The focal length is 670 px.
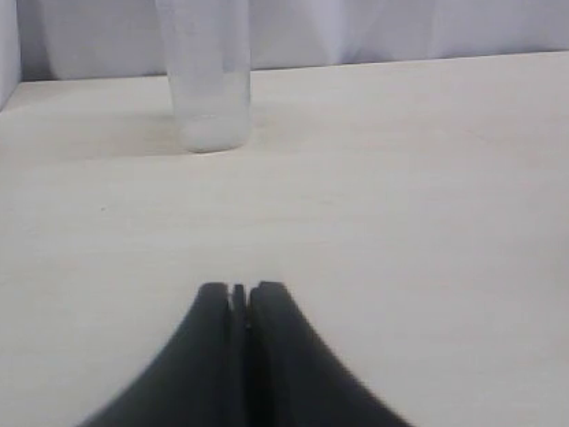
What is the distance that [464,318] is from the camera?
0.382 metres

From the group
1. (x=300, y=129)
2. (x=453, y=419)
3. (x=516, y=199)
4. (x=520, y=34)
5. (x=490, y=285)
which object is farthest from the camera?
(x=520, y=34)

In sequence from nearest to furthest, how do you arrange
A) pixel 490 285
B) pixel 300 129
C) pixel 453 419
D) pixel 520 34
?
pixel 453 419, pixel 490 285, pixel 300 129, pixel 520 34

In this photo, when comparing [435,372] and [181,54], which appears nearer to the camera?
[435,372]

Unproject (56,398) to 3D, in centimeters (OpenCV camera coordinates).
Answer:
(-11.6, 9.4, 34.3)

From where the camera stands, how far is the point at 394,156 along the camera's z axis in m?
0.527

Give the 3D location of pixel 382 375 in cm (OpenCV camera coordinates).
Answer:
(4.9, 8.2, 35.0)

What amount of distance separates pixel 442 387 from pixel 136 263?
0.660ft

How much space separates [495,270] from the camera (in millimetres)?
415

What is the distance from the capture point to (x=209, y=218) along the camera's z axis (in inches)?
18.44

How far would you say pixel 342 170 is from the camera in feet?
1.687

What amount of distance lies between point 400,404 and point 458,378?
0.035 meters

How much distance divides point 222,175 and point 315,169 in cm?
7.2

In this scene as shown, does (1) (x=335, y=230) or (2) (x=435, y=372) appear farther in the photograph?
(1) (x=335, y=230)

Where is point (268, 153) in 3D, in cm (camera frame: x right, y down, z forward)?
(-1.3, -4.8, 53.8)

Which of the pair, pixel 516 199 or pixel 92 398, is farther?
pixel 516 199

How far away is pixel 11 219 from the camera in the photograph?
47.5 cm

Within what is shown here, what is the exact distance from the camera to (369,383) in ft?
1.133

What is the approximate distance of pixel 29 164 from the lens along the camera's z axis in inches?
21.15

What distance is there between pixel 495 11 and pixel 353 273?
0.373 meters

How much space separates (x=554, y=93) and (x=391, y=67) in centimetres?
15.0

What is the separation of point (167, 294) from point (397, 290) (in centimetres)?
13.6

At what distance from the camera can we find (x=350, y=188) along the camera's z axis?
0.493 m
